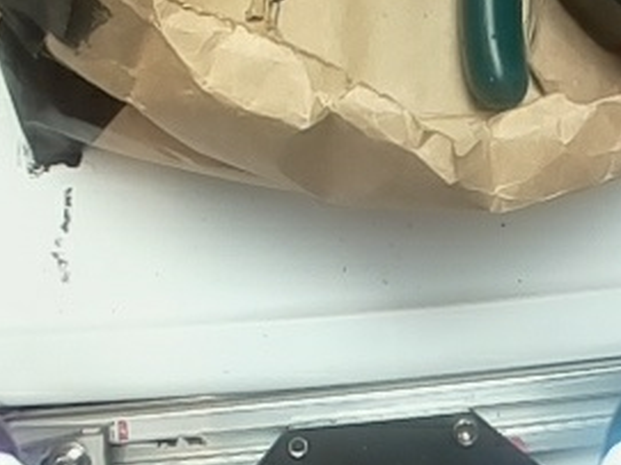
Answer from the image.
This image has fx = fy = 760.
In this image, the depth of the white lid at (351,287) is roughly 29.3 cm.
Measured from the camera, the spot at pixel (211,424) is 29.4 cm away.
Of the spot at pixel (216,259) and the spot at pixel (150,21), nearest the camera position is the spot at pixel (150,21).
The z-distance from the camera to the spot at pixel (601,72) is 29.2 cm.
The distance from the camera to the spot at pixel (587,46) is 29.2 cm.
The scene depth at the spot at pixel (3,317) is 29.2 cm.
In camera coordinates, the spot at pixel (113,383) has a depth of 29.1 cm.
